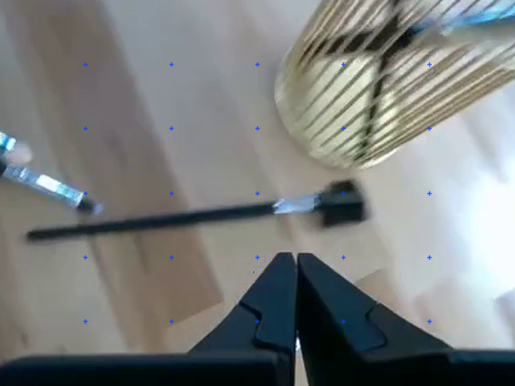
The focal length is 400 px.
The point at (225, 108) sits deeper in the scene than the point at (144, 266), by 3.0 cm.
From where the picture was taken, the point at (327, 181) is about 20.5 cm away.
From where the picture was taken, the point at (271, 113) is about 20.6 cm away.
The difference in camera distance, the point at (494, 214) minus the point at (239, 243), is 4.8 cm.
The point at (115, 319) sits 16.0 cm from the camera.
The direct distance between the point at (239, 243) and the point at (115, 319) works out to 6.0 cm.
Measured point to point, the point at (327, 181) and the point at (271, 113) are 4.5 cm apart.
